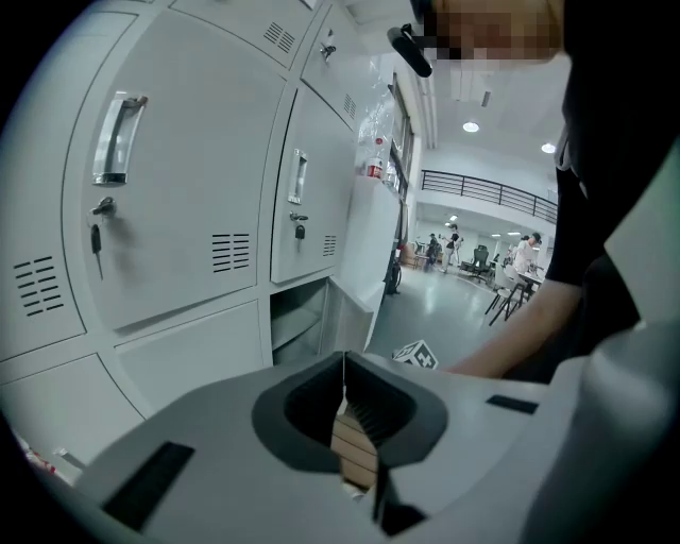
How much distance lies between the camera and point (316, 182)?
350 millimetres

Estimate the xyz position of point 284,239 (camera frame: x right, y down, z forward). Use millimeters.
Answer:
(-114, -65, 312)

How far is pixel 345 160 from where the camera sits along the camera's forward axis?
0.432 meters

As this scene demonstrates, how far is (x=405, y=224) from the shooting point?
224.8 cm

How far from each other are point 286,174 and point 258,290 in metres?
0.235

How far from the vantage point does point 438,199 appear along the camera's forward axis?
4.456 metres

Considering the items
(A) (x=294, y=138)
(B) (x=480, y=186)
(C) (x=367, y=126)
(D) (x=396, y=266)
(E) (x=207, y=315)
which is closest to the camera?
(E) (x=207, y=315)

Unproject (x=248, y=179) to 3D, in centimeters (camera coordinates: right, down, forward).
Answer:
(-15.1, -15.2, 22.0)

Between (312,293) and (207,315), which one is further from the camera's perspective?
(312,293)

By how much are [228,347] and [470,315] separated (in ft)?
8.530

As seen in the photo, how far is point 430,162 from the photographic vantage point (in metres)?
4.274

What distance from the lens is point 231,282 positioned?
245mm

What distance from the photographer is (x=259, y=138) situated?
0.208 metres

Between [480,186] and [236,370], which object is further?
[480,186]

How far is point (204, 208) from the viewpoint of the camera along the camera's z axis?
0.577 ft

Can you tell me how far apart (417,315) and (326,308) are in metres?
1.513

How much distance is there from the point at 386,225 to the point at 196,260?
0.755m

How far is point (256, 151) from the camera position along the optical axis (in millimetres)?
213

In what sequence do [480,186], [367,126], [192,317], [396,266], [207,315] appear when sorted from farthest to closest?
[480,186] > [396,266] > [367,126] > [207,315] > [192,317]

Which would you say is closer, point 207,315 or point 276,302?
point 207,315

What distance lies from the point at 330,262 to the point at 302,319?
0.931ft

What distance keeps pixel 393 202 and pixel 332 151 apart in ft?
1.701

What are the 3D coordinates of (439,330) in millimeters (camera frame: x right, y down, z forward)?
(1019, 613, 1454)
